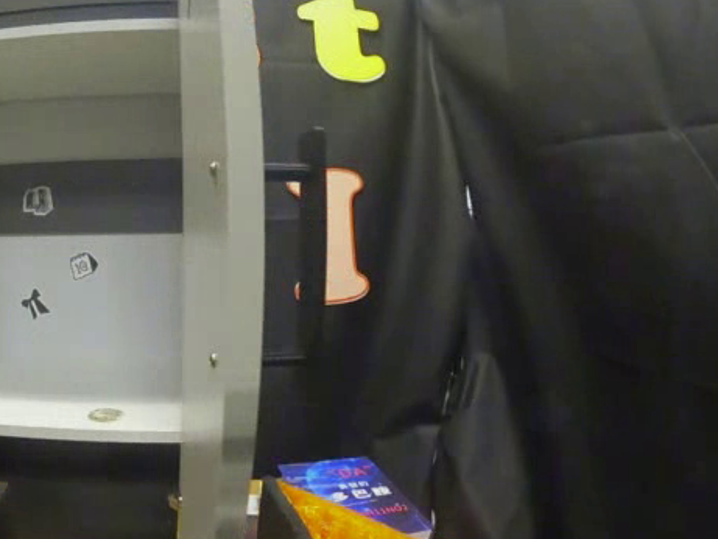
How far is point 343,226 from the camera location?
0.952 m

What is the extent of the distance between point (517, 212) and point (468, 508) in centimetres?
62.9

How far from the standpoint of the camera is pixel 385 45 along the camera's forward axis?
973 mm

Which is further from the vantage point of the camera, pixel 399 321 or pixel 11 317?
pixel 399 321

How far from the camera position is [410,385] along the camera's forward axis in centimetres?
99.0

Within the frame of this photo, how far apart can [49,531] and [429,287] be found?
31.45 inches

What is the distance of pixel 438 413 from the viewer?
1001 millimetres

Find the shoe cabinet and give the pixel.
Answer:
[8, 176]

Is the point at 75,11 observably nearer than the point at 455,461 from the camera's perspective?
Yes

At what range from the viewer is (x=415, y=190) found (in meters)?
0.982

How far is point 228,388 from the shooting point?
19.1 cm

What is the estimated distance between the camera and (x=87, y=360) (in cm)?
61.0

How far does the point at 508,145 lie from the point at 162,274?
653mm

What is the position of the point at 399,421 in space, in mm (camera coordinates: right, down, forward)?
(103, 342, 996)

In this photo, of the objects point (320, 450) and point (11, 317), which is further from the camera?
point (320, 450)

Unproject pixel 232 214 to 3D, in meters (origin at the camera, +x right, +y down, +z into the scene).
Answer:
(-0.048, -0.024, 0.186)

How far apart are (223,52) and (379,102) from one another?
2.763 feet

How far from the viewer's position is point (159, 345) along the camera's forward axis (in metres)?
0.648
